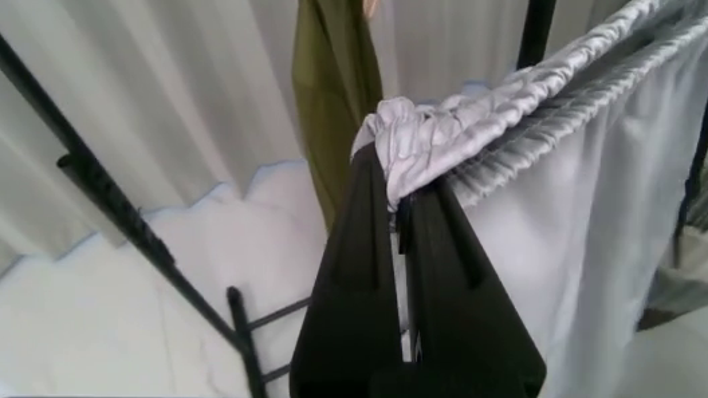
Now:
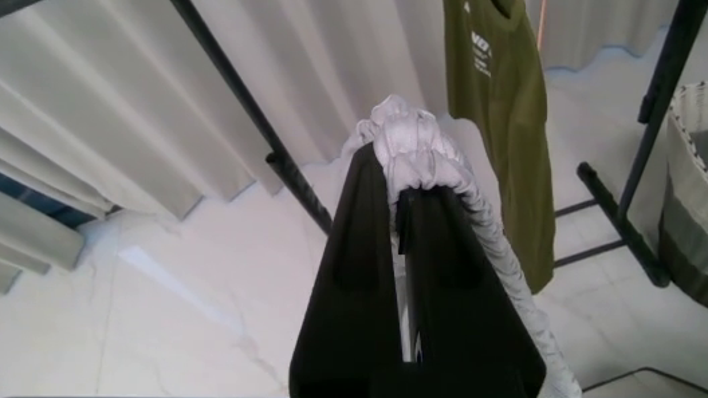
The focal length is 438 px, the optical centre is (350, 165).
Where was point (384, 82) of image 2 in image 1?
[249, 112]
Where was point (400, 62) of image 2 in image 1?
[265, 88]
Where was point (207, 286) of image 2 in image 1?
[15, 375]
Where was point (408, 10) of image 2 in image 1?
[270, 29]
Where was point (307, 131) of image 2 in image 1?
[160, 169]
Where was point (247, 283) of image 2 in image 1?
[74, 364]
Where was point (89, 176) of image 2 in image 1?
out of view
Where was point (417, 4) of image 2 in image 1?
[280, 24]
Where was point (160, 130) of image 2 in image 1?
out of view
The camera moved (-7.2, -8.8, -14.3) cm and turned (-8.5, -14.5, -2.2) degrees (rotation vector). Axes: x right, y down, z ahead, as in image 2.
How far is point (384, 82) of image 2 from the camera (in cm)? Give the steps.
Same point in image 1: (249, 112)
Lens distortion: small
With the camera's turn undone = (249, 112) rotated by (8.5, 14.5, 2.2) degrees = (364, 44)
Disparity in y = 44 − 82 = -38 px
Pixels from centre = 44 − 165 = -121 px
Depth = (focal length × move down − pixels from centre × move ahead) ÷ disparity = (438 × (-8.8) − (-121) × (-14.3)) ÷ (-38) = (-3854.4 − 1730.3) ÷ (-38) = -5584.7 ÷ (-38) = 147.0 cm
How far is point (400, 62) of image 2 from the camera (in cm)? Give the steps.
Same point in image 1: (265, 88)
Lens distortion: small
With the camera's turn undone = (265, 88) rotated by (8.5, 14.5, 2.2) degrees = (380, 19)
Disparity in y = 19 − 62 = -43 px
Pixels from centre = 19 − 165 = -146 px
Depth = (focal length × move down − pixels from centre × move ahead) ÷ disparity = (438 × (-8.8) − (-146) × (-14.3)) ÷ (-43) = (-3854.4 − 2087.8) ÷ (-43) = -5942.2 ÷ (-43) = 138.2 cm
